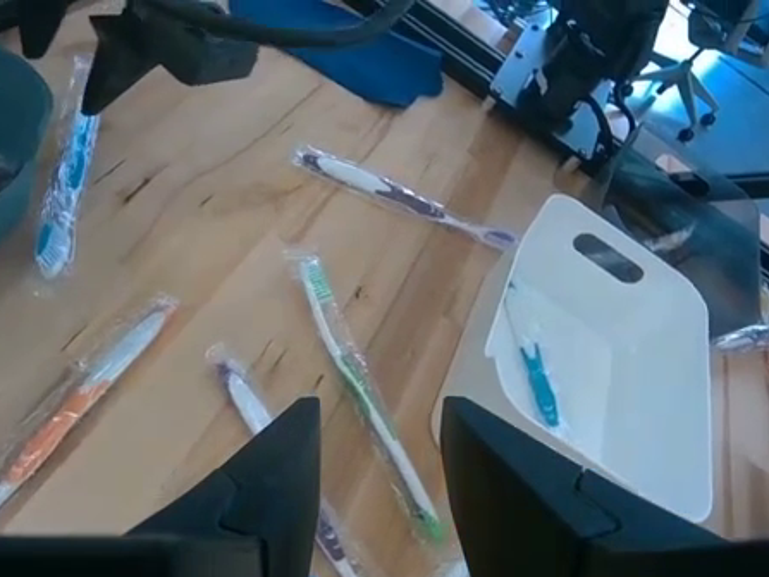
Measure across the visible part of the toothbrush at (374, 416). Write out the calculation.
Actual span ≈ 18.7 cm
Edge pixels: (302, 260), (432, 540)
Apparent span = √((432 − 302)² + (540 − 260)²) = 309 px
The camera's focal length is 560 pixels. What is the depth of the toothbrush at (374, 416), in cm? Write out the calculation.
Depth = focal length × actual span / apparent span = 560 × 18.7 / 309 = 33.9 cm
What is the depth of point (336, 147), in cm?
45.0
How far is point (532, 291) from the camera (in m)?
0.437
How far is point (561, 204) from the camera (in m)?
0.388
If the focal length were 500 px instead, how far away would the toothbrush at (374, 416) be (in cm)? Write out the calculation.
Depth = focal length × actual span / apparent span = 500 × 18.7 / 309 = 30.3 cm
